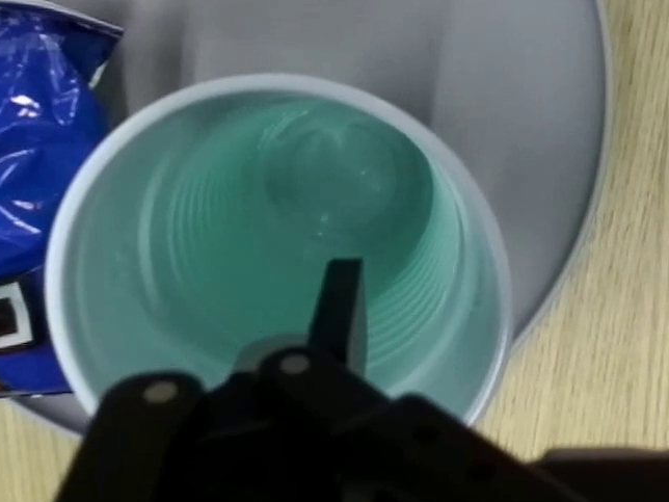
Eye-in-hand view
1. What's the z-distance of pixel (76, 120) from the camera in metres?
approximately 0.238 m
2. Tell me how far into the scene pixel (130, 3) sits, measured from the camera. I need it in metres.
approximately 0.259 m
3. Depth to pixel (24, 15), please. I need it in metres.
approximately 0.231 m
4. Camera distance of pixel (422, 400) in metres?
approximately 0.099 m
